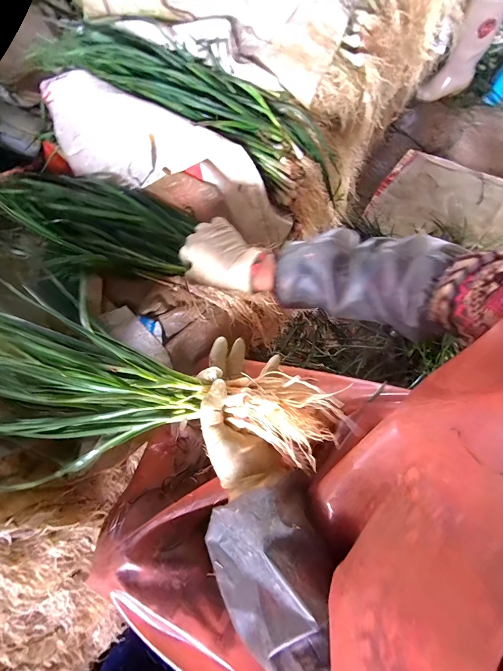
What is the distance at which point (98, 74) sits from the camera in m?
0.495

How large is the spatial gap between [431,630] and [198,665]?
29.7 centimetres

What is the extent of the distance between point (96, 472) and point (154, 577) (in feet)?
0.563

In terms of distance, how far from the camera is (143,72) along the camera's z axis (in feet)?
1.584

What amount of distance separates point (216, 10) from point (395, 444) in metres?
0.678

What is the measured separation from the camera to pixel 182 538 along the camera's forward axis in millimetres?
350

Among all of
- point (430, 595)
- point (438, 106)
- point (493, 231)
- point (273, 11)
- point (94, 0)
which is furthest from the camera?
point (438, 106)

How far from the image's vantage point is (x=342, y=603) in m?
0.216

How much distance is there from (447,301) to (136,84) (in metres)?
0.541

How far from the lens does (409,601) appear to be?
0.600 feet

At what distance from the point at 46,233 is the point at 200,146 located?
0.276 m

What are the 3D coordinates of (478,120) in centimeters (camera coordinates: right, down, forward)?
(97.3, -92.5, 133.6)

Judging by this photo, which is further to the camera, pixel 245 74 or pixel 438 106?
pixel 438 106

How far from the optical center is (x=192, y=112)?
0.486m

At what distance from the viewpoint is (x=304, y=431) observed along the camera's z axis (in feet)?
1.055

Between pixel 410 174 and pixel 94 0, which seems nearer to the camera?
pixel 94 0

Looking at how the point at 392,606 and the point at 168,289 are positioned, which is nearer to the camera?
the point at 392,606

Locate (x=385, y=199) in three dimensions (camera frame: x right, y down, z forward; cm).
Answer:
(47.7, -48.6, 111.1)

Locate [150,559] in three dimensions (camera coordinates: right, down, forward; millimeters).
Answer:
(-107, 237, 329)

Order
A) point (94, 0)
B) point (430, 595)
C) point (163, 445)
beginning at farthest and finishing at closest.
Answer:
point (94, 0)
point (163, 445)
point (430, 595)

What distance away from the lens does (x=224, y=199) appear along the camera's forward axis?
511 mm

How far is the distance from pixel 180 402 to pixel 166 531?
15.0 cm

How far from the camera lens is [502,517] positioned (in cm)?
16.0
